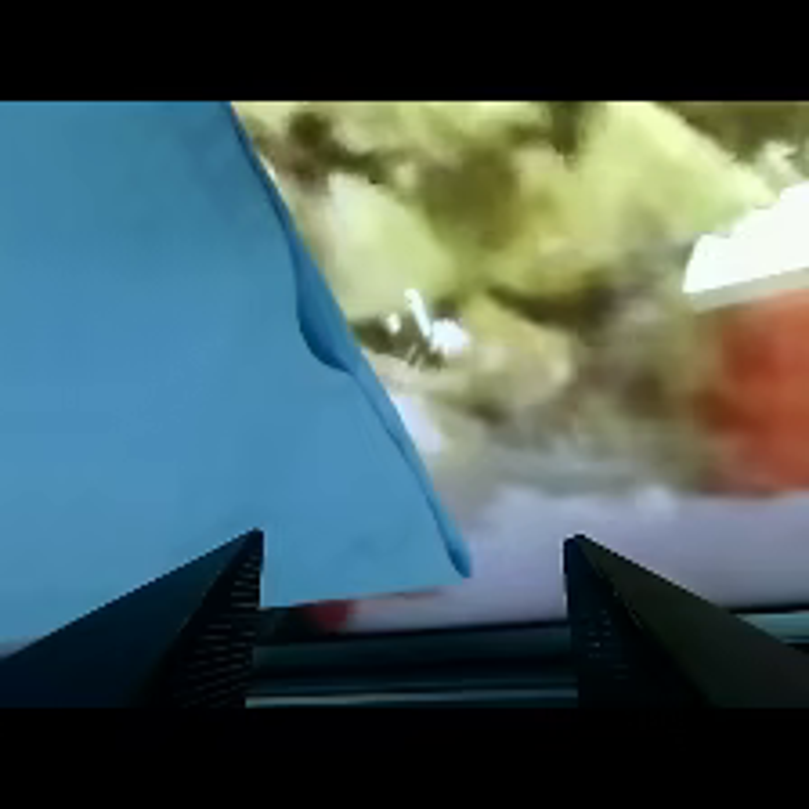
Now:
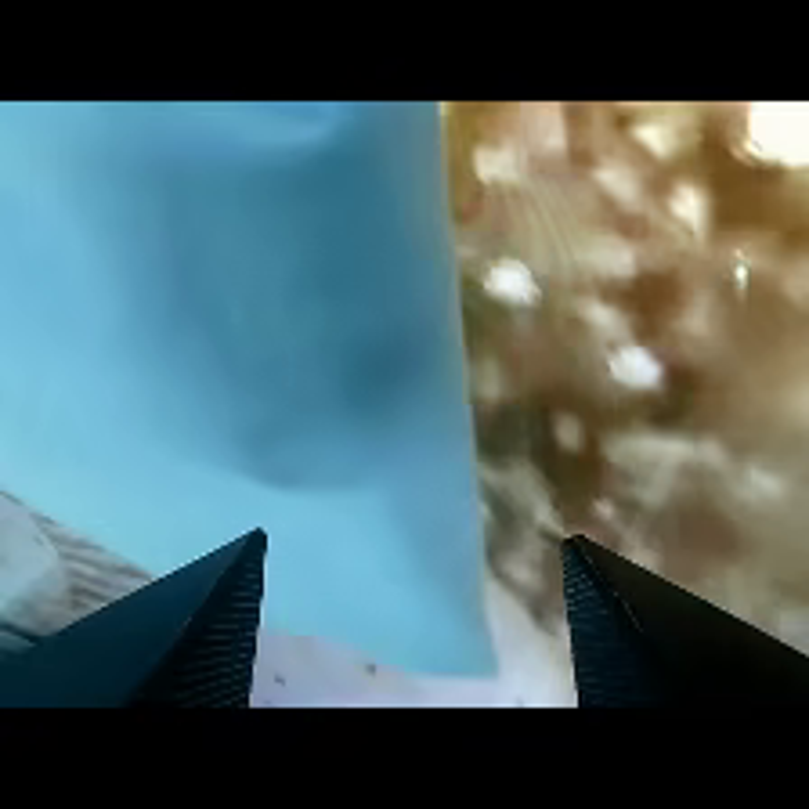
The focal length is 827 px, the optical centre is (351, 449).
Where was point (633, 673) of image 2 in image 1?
on the gripper
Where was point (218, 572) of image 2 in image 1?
on the gripper
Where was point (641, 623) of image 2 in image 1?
on the gripper
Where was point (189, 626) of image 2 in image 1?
on the gripper
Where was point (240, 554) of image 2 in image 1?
on the gripper
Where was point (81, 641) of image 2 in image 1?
on the gripper
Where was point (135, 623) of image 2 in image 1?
on the gripper
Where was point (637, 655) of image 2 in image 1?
on the gripper
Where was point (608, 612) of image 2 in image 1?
on the gripper
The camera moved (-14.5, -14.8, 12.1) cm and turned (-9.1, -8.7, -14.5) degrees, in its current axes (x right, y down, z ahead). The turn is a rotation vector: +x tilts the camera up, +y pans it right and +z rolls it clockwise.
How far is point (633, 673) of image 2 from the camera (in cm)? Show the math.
Same point in image 1: it moves with the camera, so can't triangulate
Depth by eye ≈ 12.9 cm
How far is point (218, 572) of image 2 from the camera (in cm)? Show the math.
Same point in image 1: it moves with the camera, so can't triangulate
Depth by eye ≈ 14.1 cm
